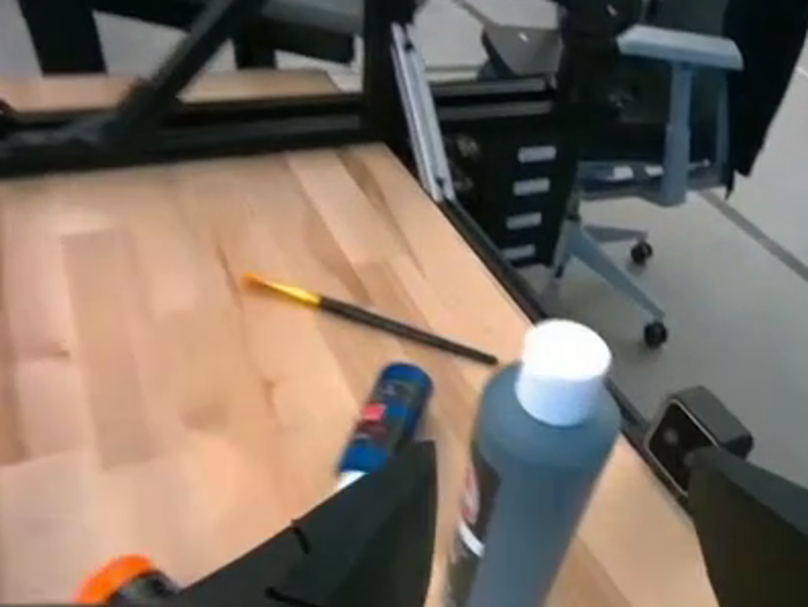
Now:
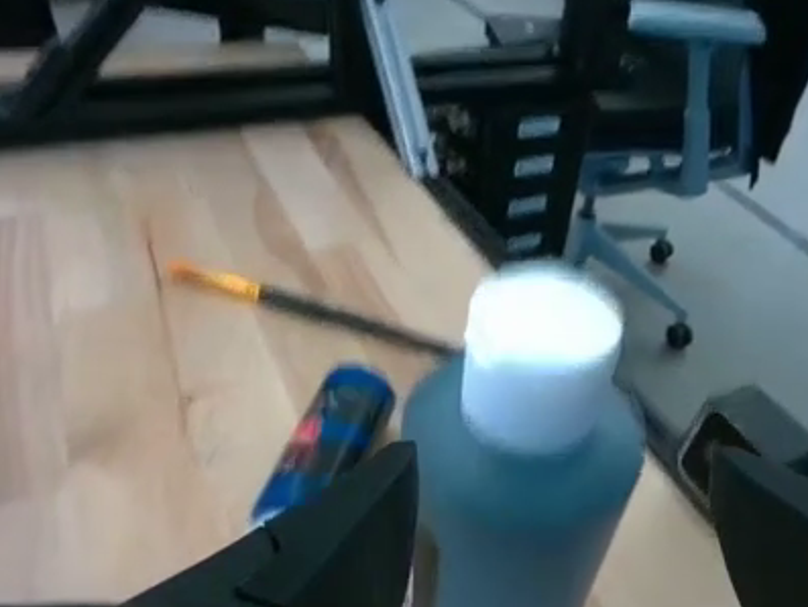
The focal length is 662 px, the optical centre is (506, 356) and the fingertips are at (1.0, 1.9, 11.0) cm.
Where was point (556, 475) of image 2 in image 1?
[569, 440]
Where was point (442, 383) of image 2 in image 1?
[504, 386]
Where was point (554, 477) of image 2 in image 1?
[568, 441]
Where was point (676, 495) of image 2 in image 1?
[642, 467]
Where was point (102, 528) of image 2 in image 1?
[220, 480]
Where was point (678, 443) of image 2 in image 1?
[646, 427]
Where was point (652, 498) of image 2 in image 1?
[624, 467]
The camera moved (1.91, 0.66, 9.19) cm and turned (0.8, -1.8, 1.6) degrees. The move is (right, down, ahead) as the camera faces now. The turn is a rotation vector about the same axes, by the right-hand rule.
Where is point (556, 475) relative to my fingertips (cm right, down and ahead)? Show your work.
In image 1: (569, 440)
Lens distortion: small
Corrected for the turn = (569, 440) rotated by (-0.8, 1.8, -1.6) degrees = (593, 448)
Shift in x = 593 - 556 = 37 px
Pixels from centre = 593 - 506 = 87 px
Depth = (focal length × move right - pixels from centre × move ahead) / shift = (662 × 1.91 - 87 × 9.19) / 37 = (1264.42 - 799.53) / 37 = 464.89 / 37 = 12.6 cm
Right of the camera = (x - centre x) × depth / focal length = (556 - 506) × 12.6 / 662 = 1.0 cm
Down from the camera = (y - centre y) × depth / focal length = (475 - 356) × 12.6 / 662 = 2.3 cm
Offset = (right, down, depth) - fingertips = (1.0, 2.3, 12.6) - (1.0, 1.9, 11.0) = (0.0, 0.4, 1.6) cm
Between the fingers? maybe
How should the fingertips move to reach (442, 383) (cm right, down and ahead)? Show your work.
In image 1: (504, 386)
Lens distortion: small
Corrected for the turn = (504, 386) rotated by (-0.8, 1.8, -1.6) degrees = (526, 395)
Shift in x = 526 - 442 = 84 px
Pixels from centre = 526 - 506 = 20 px
Depth = (focal length × move right - pixels from centre × move ahead) / shift = (662 × 1.91 - 20 × 9.19) / 84 = (1264.42 - 183.8) / 84 = 1080.62 / 84 = 12.9 cm
Right of the camera = (x - centre x) × depth / focal length = (442 - 506) × 12.9 / 662 = -1.2 cm
Down from the camera = (y - centre y) × depth / focal length = (383 - 356) × 12.9 / 662 = 0.5 cm
Offset = (right, down, depth) - fingertips = (-1.2, 0.5, 12.9) - (1.0, 1.9, 11.0) = (-2.2, -1.4, 1.9) cm
Between the fingers? no
